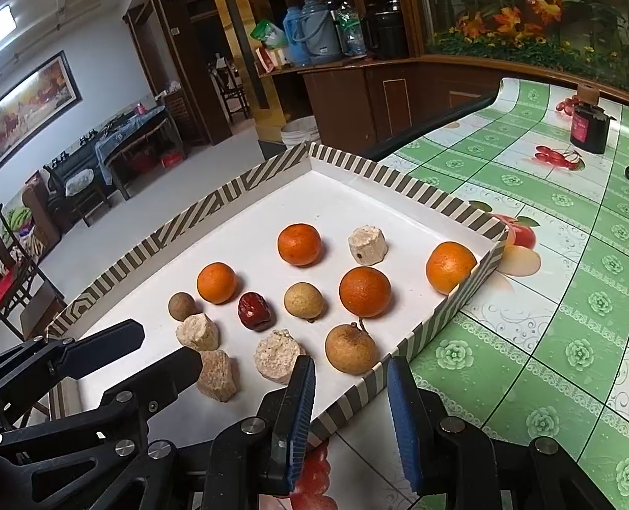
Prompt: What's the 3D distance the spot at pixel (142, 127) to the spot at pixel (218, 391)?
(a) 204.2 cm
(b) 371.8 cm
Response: b

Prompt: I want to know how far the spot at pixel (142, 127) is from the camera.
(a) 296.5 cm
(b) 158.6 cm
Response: a

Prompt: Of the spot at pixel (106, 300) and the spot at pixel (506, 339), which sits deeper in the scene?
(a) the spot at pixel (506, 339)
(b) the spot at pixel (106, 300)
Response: b

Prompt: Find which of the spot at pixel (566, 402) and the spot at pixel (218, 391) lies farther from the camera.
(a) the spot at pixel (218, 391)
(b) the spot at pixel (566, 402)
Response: a

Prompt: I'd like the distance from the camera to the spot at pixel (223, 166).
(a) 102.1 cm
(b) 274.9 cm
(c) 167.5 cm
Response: b

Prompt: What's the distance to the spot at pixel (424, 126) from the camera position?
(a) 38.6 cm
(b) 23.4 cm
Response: a

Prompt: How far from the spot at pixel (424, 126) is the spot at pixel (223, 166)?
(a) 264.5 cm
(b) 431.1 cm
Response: a

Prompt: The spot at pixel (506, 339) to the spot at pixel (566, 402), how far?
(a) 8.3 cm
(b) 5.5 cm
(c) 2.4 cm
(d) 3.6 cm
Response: b

